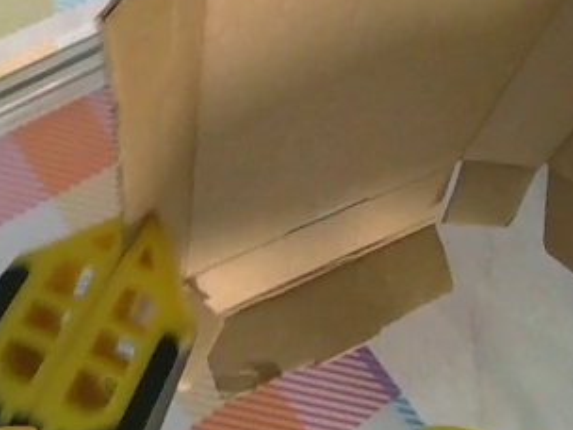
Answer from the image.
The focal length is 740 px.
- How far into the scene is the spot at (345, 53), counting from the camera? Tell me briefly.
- Its depth is about 21.9 cm.
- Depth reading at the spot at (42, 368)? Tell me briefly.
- It's roughly 17.5 cm from the lens.
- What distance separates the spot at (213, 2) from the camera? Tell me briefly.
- I'd estimate 17.0 cm.
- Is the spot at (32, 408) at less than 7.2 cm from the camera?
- nope
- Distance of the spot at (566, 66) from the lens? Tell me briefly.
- About 29.3 cm.
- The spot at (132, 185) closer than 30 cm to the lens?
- yep
